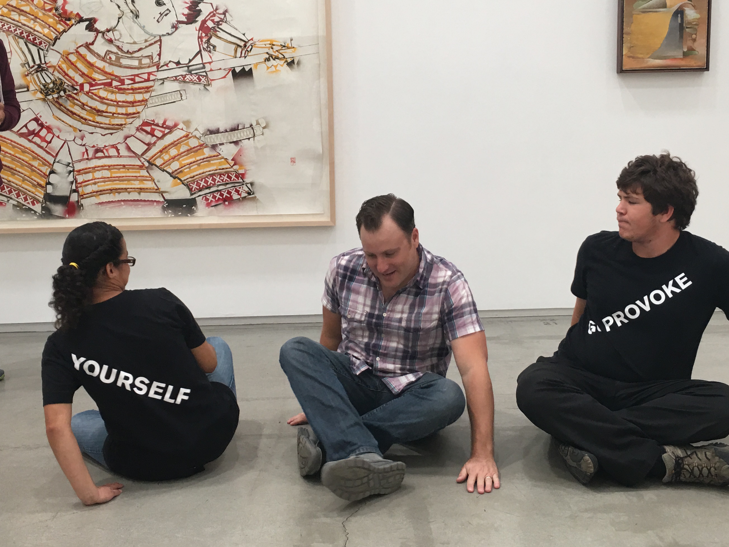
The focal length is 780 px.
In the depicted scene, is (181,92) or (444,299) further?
(181,92)

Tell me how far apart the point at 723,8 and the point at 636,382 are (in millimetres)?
2495

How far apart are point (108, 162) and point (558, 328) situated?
242 cm

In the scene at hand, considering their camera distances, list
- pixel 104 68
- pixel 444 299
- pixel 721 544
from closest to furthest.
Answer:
pixel 721 544 → pixel 444 299 → pixel 104 68

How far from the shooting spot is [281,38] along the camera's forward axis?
12.6 ft

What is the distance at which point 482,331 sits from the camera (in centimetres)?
230

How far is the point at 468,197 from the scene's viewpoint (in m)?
4.04

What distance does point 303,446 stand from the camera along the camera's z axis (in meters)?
2.32

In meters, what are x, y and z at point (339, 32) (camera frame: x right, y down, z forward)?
(-0.12, -1.22, 3.88)

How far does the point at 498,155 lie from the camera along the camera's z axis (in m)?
4.00

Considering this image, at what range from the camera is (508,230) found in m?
4.07

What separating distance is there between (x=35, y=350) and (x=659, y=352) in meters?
2.85

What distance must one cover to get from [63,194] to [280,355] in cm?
217

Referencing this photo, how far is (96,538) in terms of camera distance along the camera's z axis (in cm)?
203

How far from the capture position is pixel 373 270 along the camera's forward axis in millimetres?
2260

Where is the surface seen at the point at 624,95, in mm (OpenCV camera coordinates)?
(1342, -919, 3946)

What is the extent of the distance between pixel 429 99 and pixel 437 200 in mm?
523

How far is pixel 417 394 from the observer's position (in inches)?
92.7

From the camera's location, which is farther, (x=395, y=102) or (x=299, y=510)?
(x=395, y=102)

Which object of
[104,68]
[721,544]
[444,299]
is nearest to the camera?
[721,544]

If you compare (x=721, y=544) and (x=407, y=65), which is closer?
(x=721, y=544)

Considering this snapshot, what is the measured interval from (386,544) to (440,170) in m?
2.39

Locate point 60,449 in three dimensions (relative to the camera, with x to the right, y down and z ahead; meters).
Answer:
(-0.80, 0.46, 2.12)
